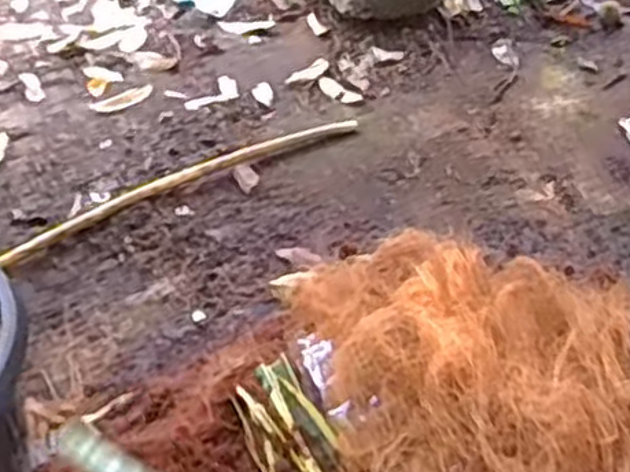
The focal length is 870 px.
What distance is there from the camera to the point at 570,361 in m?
0.855

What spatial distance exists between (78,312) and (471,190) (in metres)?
0.574

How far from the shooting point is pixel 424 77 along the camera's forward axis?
155.8 centimetres

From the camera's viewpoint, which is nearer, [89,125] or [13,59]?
[89,125]

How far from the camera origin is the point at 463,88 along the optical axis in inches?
59.96

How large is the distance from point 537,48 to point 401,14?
0.273 metres

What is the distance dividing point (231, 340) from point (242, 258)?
0.528 ft

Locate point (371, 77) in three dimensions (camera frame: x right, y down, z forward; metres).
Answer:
(0.106, -0.290, 1.572)

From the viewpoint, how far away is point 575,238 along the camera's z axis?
1232mm

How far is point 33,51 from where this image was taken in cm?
171.4

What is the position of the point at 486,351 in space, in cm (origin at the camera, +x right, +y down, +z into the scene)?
(17.8, 11.8, 88.9)

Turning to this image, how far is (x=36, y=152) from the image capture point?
150.4 centimetres

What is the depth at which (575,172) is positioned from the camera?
4.387 feet

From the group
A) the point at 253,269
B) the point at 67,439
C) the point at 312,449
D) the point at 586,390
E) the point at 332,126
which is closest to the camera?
the point at 67,439

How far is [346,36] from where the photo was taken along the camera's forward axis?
1.674 m

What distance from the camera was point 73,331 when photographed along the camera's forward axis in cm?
122.0

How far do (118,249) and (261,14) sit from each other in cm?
65.2

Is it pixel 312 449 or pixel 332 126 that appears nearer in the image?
pixel 312 449

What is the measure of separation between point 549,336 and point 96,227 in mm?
732

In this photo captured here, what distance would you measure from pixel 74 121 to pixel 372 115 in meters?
0.499

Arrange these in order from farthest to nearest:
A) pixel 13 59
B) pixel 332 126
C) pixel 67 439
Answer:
pixel 13 59 → pixel 332 126 → pixel 67 439

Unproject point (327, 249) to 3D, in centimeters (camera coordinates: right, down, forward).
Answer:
(2.4, 1.6, 129.4)

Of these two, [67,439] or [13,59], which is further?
[13,59]
